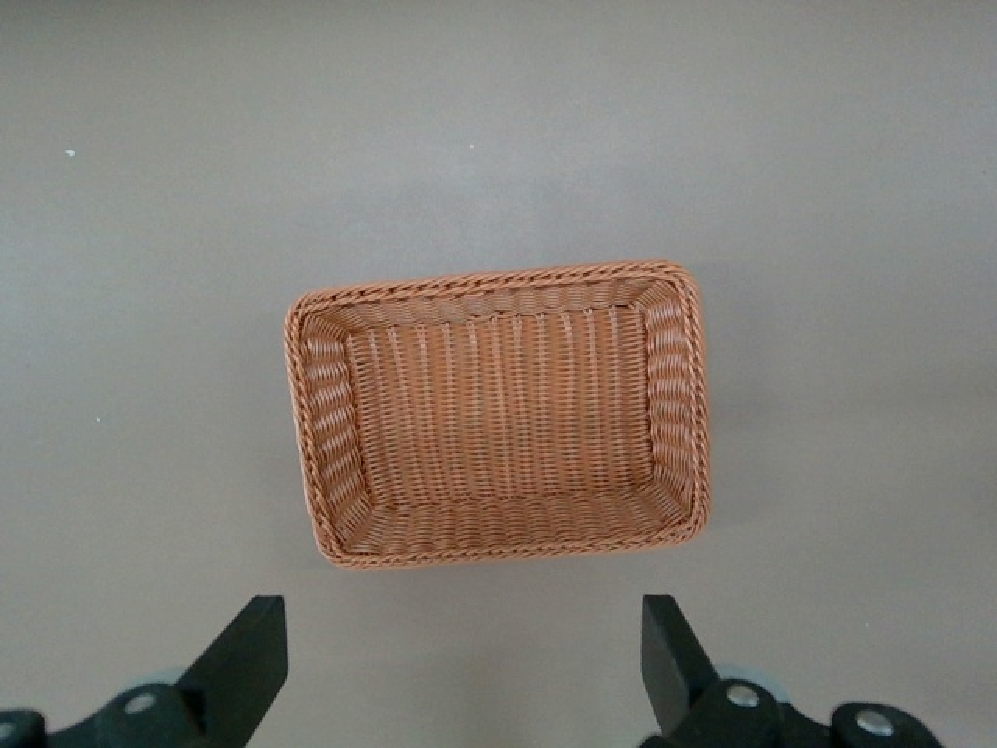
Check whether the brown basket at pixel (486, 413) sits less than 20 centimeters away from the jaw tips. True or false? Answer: False
